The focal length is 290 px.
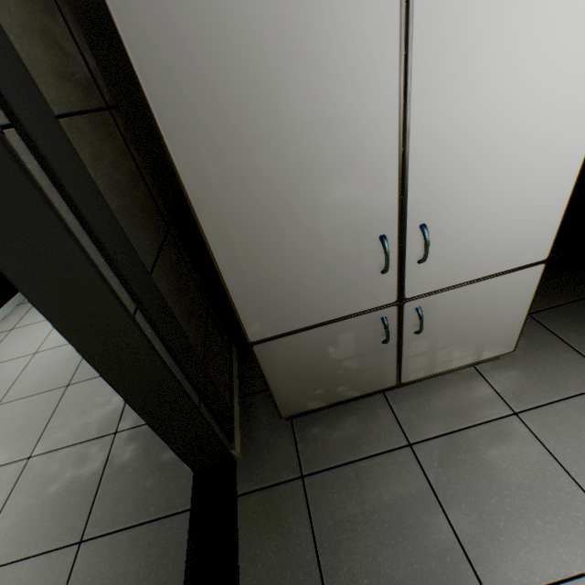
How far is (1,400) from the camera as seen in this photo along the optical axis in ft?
6.82

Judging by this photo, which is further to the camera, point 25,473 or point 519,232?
point 25,473

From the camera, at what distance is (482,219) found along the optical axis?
98 cm

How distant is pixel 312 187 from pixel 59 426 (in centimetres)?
209

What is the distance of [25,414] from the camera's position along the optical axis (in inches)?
76.0

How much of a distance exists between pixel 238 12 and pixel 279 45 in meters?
0.10

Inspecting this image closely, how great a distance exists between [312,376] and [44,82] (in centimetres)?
126

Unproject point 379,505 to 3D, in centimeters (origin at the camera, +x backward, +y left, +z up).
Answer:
(-116, -35, -84)

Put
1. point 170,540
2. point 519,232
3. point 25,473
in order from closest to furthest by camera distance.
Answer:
point 519,232
point 170,540
point 25,473

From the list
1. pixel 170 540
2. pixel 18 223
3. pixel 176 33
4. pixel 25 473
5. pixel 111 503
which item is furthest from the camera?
pixel 25 473

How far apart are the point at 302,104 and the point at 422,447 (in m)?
1.39

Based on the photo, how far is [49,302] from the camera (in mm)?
767

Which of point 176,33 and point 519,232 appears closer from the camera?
point 176,33

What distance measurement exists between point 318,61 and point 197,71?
27 centimetres

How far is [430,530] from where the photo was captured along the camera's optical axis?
1.07 meters

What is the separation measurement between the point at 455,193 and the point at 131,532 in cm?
183

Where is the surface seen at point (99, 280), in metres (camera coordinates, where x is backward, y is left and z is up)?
(-0.76, 0.50, 0.03)

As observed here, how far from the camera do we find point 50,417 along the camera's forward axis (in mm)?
1865

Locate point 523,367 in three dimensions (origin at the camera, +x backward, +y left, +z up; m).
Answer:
(-1.48, -1.17, -0.38)

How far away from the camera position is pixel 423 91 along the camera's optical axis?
0.73 meters

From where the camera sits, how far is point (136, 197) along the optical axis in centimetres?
110

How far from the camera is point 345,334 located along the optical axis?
45.9 inches
